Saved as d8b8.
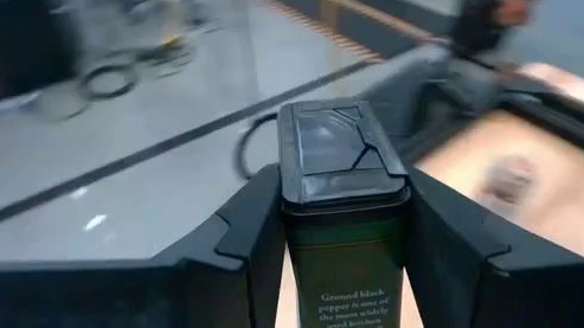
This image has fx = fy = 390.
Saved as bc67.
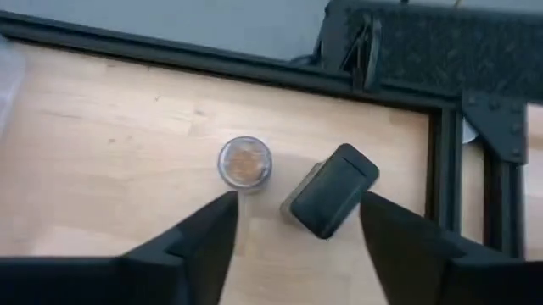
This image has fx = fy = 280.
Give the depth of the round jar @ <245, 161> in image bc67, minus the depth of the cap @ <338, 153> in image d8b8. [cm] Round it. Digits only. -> 9
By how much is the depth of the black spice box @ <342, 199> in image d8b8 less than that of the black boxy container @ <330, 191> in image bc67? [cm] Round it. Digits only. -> 8
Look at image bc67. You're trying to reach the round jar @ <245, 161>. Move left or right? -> left
